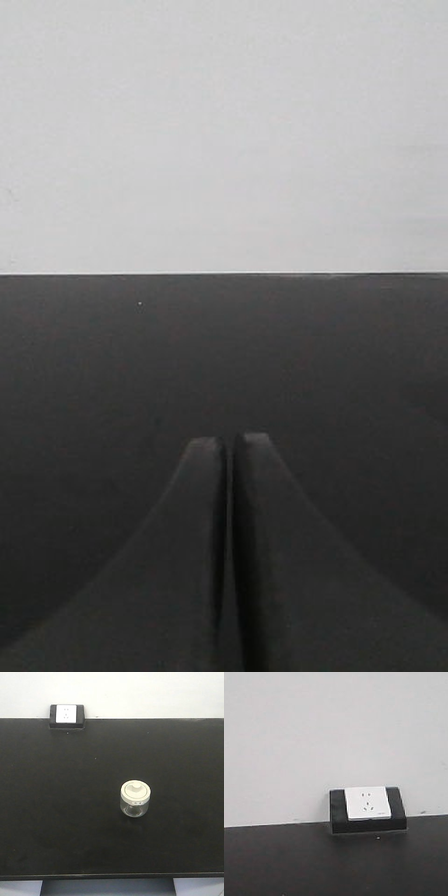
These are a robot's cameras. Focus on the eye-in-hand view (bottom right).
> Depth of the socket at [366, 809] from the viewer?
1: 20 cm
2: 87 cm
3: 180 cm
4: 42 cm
2
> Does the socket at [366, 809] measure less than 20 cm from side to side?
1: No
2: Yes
2
